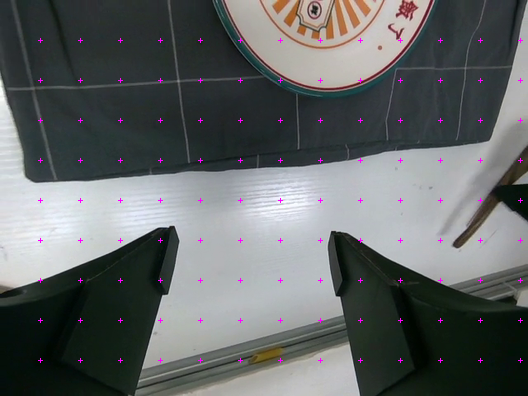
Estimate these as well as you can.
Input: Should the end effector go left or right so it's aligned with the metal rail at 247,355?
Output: From what I can see, left.
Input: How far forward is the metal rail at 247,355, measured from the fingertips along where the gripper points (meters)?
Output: Approximately 0.021 meters.
